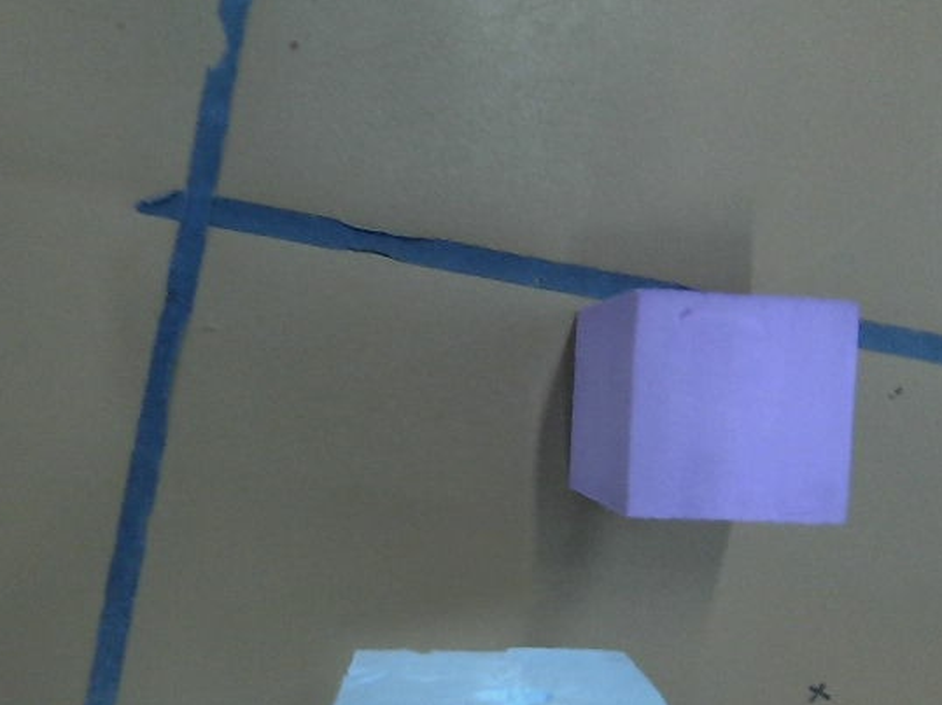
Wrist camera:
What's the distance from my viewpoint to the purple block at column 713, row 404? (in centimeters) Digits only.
21.1
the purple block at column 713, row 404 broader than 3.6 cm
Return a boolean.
true
